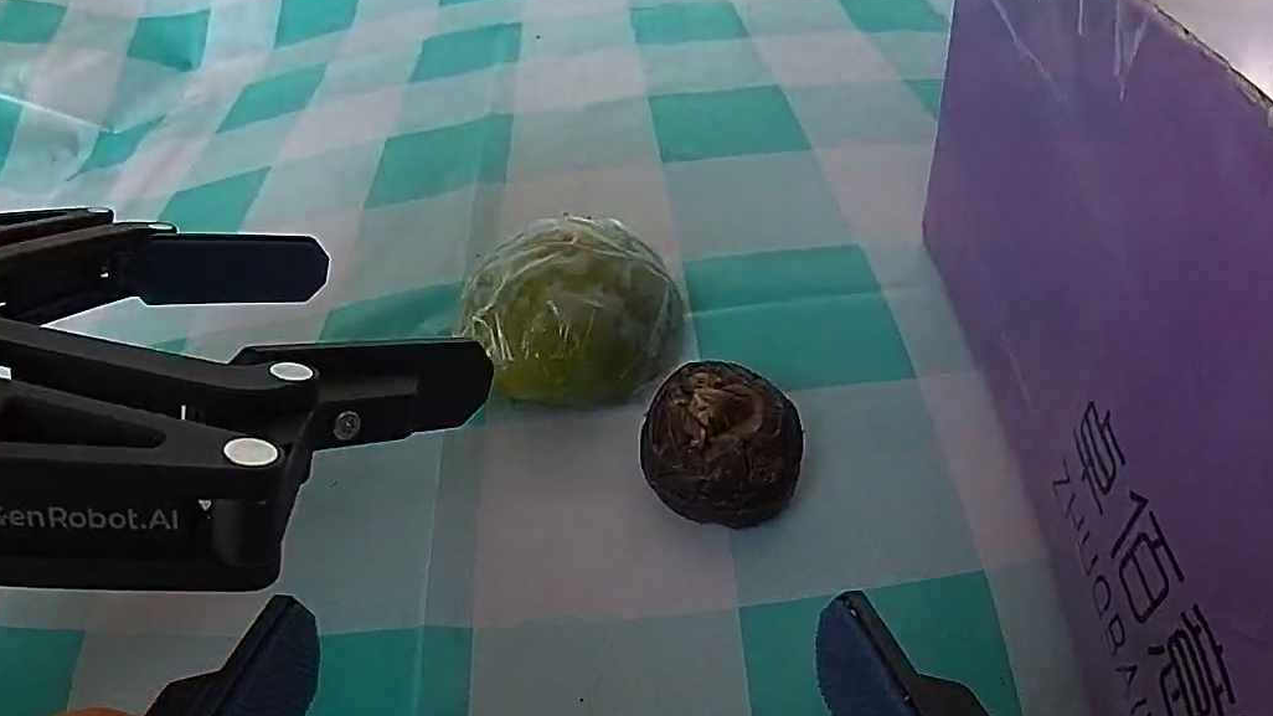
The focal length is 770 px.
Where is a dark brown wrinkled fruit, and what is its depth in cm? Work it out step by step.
Pixel: (719, 439)
Opposite edges: (642, 424), (800, 464)
Apparent size = √((800 − 642)² + (464 − 424)²) = 163 px
Actual size ≈ 3.5 cm
Depth = focal length × actual size ÷ apparent size = 770 × 3.5 ÷ 163 = 16.5 cm
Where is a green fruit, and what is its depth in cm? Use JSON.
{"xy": [573, 310], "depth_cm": 17.6}
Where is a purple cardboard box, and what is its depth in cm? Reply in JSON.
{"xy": [1194, 495], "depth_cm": 8.0}
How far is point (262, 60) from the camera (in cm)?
42.3
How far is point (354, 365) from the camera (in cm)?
13.3
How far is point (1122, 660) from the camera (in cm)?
10.1
